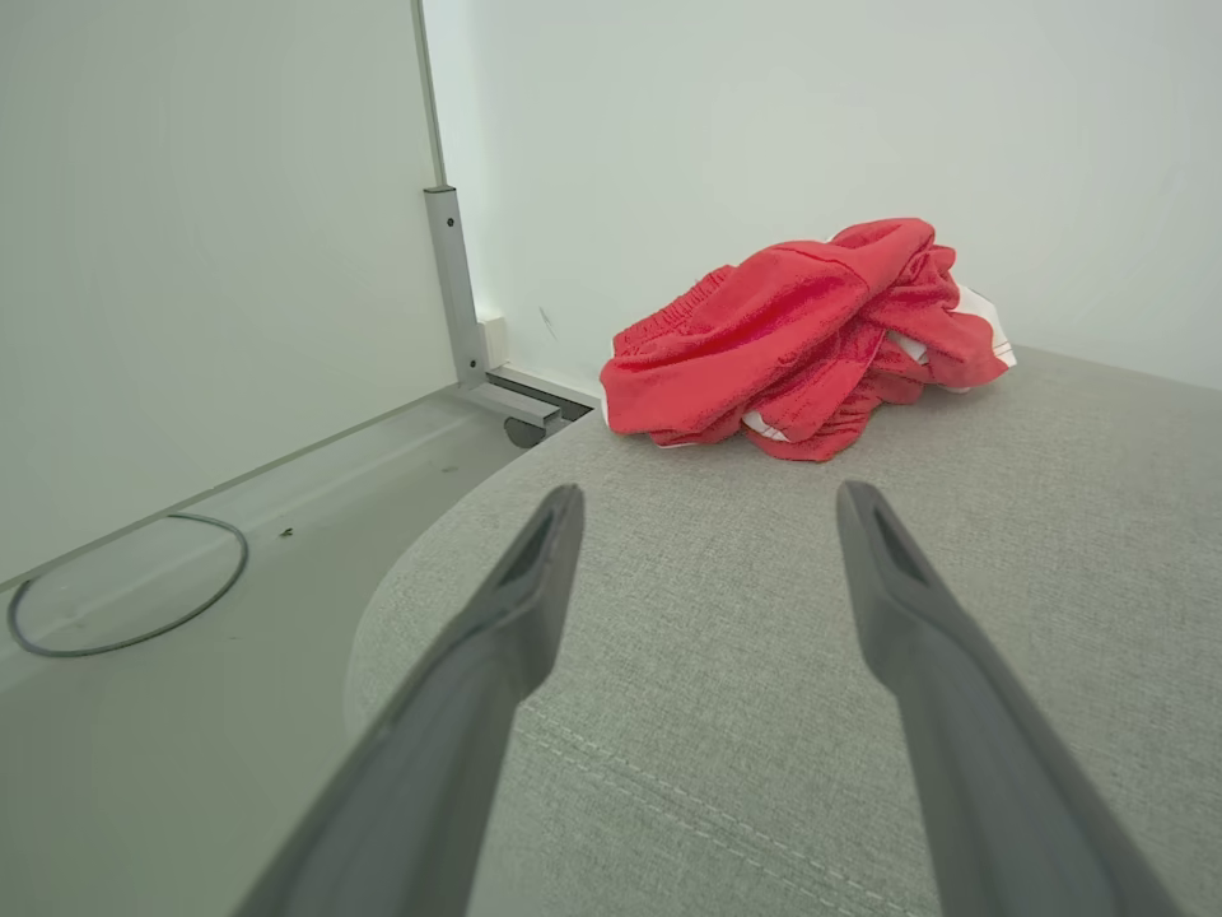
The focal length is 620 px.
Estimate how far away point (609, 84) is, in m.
0.82
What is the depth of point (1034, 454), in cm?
35.3
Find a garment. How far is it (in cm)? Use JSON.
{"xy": [805, 336], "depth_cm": 31.9}
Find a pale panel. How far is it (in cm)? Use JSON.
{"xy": [144, 256], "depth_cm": 63.8}
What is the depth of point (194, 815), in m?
0.53
